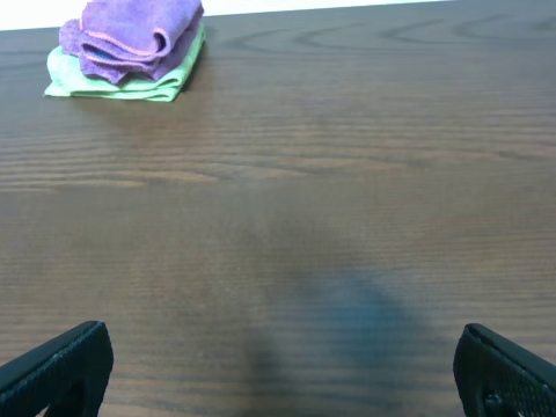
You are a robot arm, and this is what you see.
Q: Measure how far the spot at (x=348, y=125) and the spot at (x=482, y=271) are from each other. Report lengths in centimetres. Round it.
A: Estimated: 18 centimeters.
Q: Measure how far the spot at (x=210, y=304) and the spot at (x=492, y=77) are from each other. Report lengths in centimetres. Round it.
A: Estimated: 38 centimeters.
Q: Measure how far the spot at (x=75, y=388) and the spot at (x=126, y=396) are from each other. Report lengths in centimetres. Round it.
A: Estimated: 15 centimeters.
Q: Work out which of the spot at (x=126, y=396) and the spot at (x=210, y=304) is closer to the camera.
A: I'd say the spot at (x=126, y=396).
